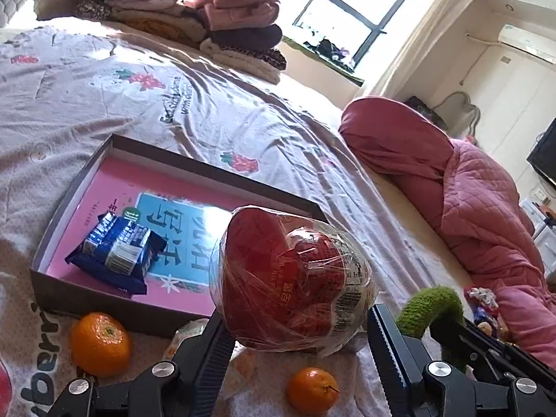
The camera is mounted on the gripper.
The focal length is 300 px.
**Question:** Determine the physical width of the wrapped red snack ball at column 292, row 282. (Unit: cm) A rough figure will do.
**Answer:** 5 cm

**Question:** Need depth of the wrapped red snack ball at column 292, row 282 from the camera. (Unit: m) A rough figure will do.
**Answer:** 0.09 m

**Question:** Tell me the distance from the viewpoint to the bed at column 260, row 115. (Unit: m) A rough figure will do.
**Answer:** 0.68 m

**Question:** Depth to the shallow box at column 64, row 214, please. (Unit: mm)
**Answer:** 194 mm

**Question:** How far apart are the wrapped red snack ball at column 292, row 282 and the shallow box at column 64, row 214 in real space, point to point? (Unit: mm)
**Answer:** 223 mm

